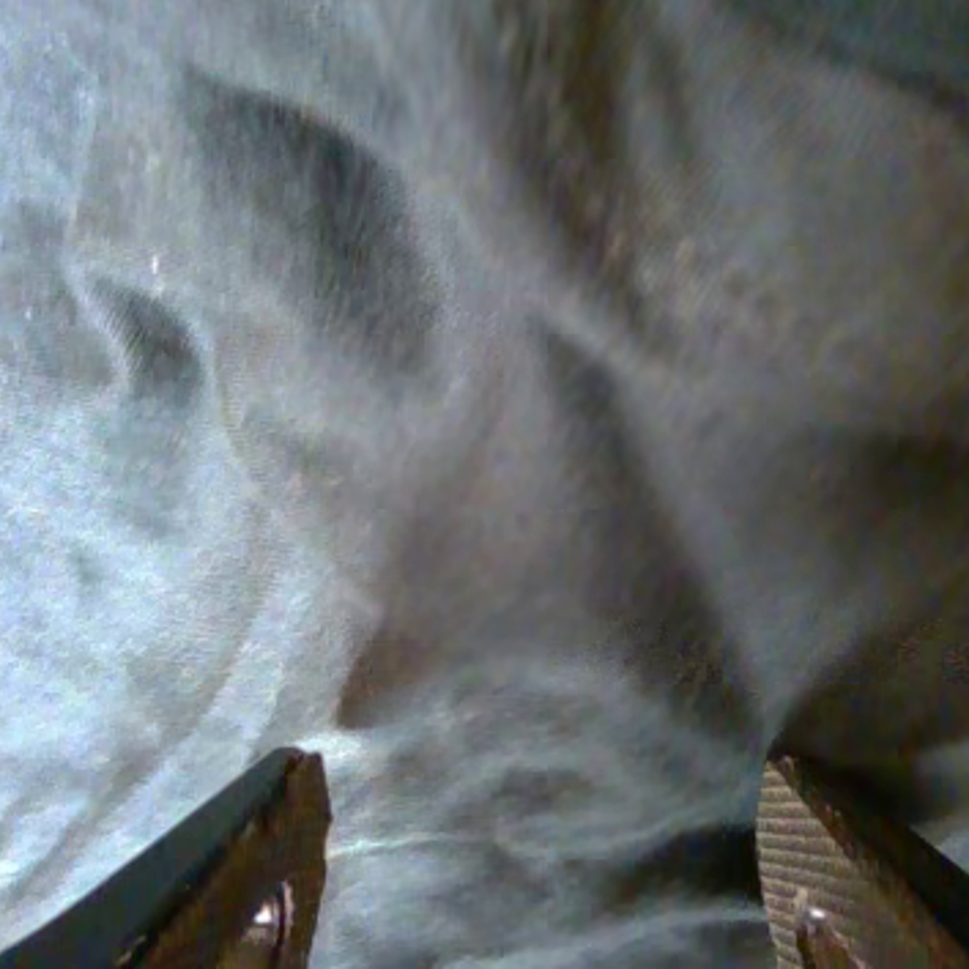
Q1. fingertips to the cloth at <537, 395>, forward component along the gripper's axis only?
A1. 1.5 cm

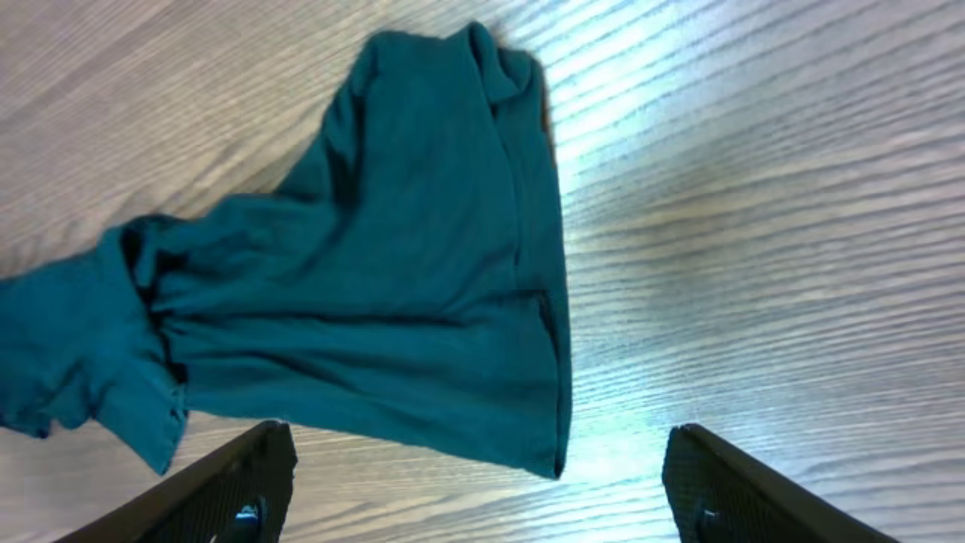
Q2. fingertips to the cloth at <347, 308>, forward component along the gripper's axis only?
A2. 21.7 cm

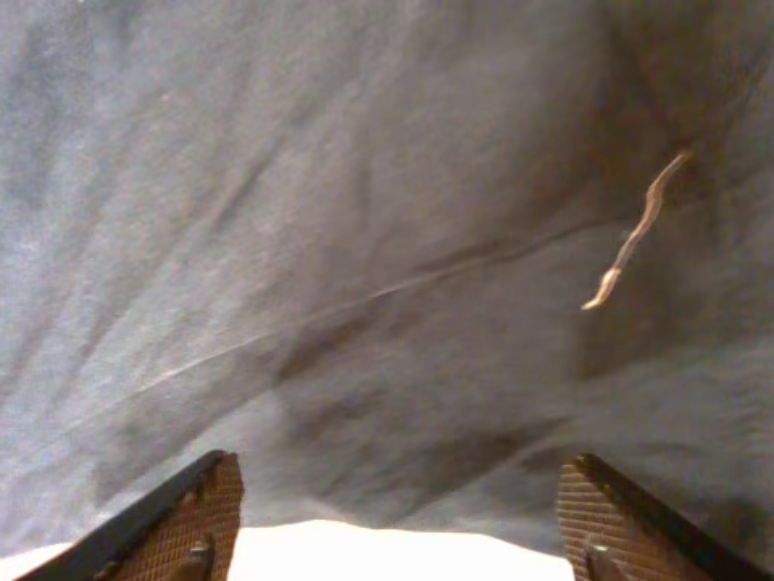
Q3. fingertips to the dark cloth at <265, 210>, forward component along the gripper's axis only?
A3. 3.9 cm

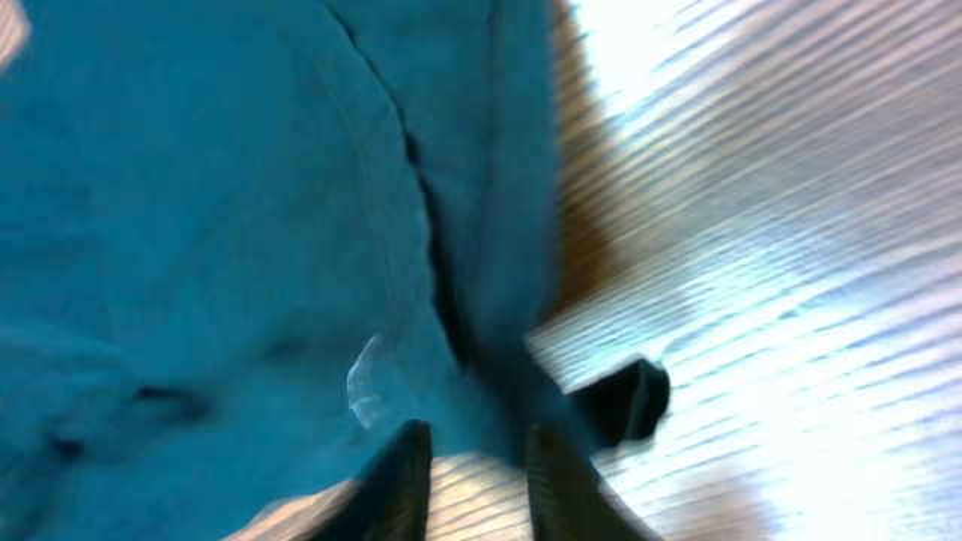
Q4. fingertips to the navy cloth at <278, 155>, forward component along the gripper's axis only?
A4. 15.7 cm

